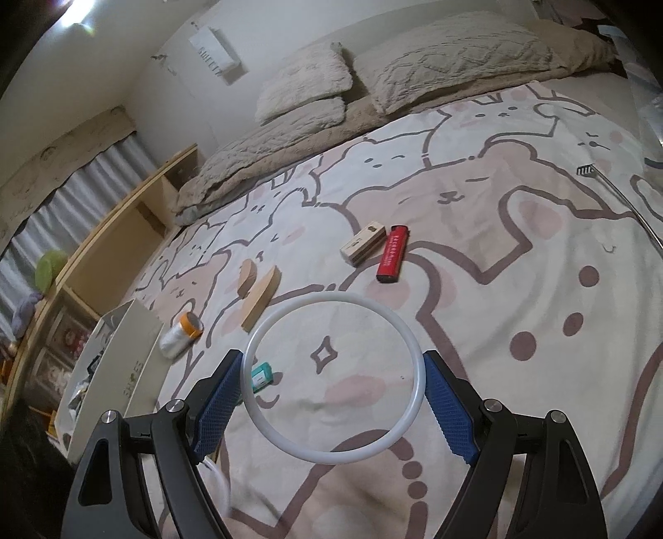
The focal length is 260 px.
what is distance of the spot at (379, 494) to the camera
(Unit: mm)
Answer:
115 millimeters
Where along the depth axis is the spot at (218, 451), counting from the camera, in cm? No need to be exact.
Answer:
19 centimeters
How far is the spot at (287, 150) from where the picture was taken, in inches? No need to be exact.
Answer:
29 inches
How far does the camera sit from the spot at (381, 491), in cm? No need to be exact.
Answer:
12 centimeters
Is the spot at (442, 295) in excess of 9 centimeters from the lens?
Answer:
yes
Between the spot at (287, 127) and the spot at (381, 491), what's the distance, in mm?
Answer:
912 millimeters
